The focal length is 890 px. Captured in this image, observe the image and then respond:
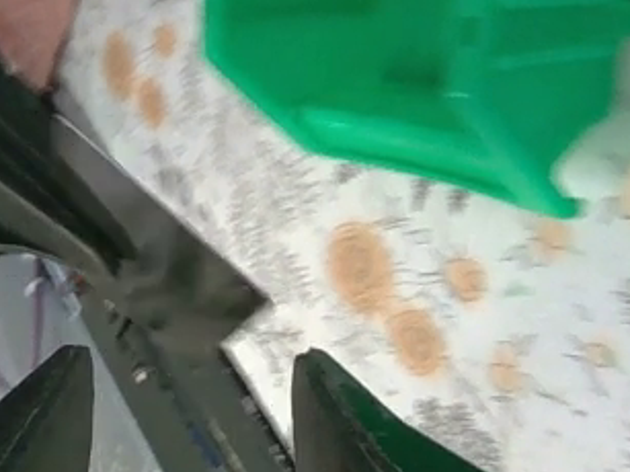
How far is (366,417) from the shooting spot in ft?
0.35

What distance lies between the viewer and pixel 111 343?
0.57 m

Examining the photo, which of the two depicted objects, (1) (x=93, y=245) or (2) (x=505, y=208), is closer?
(1) (x=93, y=245)

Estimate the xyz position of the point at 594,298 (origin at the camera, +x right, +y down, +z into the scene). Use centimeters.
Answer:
(9.0, 2.1, 30.4)

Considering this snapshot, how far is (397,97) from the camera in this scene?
34.4 cm

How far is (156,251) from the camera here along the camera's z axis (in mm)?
202

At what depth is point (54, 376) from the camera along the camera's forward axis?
11.8cm

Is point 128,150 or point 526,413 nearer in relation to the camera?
point 526,413

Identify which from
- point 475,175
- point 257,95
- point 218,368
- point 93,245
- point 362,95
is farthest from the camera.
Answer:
point 218,368

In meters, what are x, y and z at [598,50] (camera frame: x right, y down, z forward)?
(0.076, -0.051, 0.255)

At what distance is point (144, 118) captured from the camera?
499 mm

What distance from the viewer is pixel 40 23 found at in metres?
0.56

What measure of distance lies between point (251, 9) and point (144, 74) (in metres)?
0.20

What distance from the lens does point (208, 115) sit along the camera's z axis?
45.1cm

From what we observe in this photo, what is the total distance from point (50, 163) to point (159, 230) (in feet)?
0.10

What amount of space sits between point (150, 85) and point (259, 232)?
11.6 centimetres

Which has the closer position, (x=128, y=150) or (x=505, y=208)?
(x=505, y=208)

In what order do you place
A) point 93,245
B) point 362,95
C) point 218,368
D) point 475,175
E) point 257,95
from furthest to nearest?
point 218,368 → point 362,95 → point 257,95 → point 475,175 → point 93,245

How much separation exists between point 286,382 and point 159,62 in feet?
0.61

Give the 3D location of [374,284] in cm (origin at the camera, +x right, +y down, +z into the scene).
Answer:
(2.4, 2.1, 38.2)

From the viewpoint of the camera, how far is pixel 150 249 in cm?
20.2

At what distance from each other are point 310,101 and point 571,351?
0.13 metres
